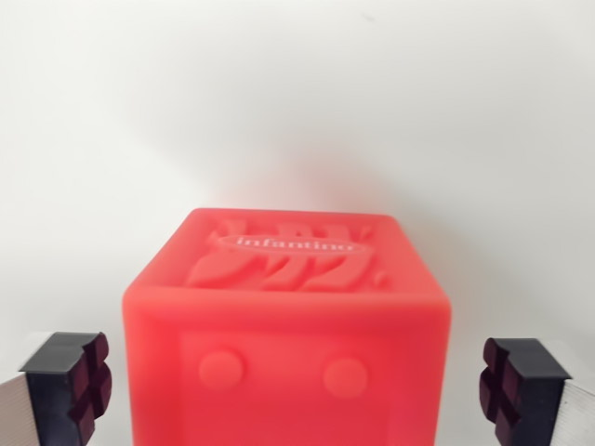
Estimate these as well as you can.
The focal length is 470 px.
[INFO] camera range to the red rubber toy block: 7.8 cm.
